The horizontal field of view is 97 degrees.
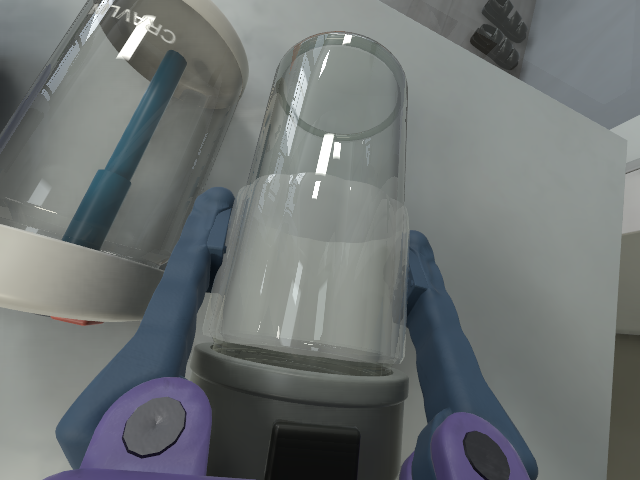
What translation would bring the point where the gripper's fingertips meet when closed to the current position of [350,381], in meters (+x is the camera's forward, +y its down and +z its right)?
(-0.063, 0.038, 0.010)

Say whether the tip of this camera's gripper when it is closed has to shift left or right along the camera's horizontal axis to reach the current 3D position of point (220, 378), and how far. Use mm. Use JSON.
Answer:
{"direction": "left", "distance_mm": 25}

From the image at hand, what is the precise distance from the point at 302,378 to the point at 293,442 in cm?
1.4

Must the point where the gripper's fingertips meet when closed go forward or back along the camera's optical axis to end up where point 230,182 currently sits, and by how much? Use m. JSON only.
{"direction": "forward", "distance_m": 0.048}

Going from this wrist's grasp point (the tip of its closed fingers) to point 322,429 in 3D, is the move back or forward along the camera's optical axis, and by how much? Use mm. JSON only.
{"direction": "back", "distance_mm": 68}

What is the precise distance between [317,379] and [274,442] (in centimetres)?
1.6

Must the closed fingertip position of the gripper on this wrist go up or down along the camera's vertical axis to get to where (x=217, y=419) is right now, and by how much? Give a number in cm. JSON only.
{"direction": "down", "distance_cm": 4.8}

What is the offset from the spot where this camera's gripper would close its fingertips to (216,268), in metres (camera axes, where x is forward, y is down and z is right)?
(-0.038, 0.011, -0.034)

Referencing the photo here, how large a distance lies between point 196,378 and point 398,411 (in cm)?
6.1

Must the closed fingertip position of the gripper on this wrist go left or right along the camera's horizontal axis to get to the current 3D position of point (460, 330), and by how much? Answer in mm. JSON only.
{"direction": "right", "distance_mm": 48}

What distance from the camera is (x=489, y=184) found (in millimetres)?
229

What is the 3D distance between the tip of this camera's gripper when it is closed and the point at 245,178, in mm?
80

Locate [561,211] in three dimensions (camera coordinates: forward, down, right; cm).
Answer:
(23.9, -2.4, 20.5)

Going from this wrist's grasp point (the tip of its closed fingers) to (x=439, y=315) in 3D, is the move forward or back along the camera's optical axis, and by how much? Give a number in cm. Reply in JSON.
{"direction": "back", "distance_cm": 3.9}

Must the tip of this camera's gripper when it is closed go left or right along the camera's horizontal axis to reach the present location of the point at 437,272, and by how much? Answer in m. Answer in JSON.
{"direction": "right", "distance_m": 0.051}

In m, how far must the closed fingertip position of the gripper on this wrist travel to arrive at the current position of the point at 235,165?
0.089

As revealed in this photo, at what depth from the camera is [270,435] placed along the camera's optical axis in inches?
2.65

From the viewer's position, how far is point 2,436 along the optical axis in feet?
0.436

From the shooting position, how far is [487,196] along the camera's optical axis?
22.6 centimetres

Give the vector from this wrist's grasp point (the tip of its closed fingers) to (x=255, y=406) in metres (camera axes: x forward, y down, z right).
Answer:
(-0.065, 0.043, -0.014)
